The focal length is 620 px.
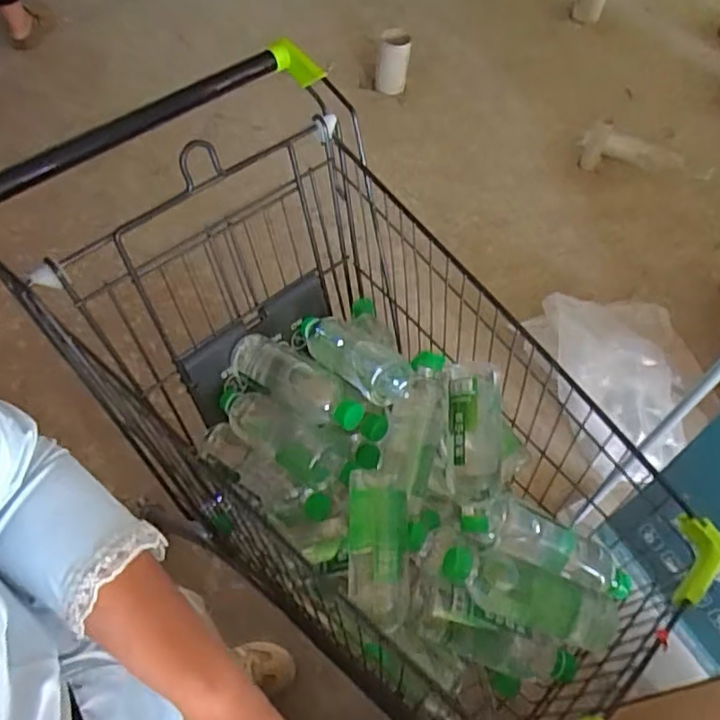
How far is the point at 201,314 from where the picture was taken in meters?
0.77

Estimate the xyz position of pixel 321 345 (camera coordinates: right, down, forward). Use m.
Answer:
(-0.053, -0.020, 0.841)

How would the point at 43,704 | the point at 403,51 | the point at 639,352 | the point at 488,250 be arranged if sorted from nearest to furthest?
the point at 43,704 < the point at 639,352 < the point at 488,250 < the point at 403,51

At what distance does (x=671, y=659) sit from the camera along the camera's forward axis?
3.538ft

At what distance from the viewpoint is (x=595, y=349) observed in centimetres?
155.1

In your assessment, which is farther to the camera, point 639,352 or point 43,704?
point 639,352

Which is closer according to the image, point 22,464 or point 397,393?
point 22,464

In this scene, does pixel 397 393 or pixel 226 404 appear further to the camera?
pixel 226 404

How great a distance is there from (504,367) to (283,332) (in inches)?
11.98

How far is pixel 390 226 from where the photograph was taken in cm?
81.9

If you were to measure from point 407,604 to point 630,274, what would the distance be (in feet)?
4.75

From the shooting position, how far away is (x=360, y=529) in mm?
717

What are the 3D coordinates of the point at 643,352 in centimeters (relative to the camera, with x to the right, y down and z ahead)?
(67.9, -1.8, 148.8)

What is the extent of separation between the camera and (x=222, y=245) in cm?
75.2

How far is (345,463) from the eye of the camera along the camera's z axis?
2.537 ft

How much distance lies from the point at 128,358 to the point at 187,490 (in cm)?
20.7

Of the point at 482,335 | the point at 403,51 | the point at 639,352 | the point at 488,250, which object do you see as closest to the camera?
the point at 482,335

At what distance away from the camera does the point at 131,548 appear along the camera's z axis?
1.163 ft

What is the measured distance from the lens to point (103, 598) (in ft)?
1.11

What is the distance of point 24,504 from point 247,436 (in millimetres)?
432

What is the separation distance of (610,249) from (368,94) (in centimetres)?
106.7

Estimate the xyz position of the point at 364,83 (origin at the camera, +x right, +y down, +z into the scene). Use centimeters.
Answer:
(2.0, -109.4, 246.1)

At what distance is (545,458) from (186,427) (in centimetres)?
46.1
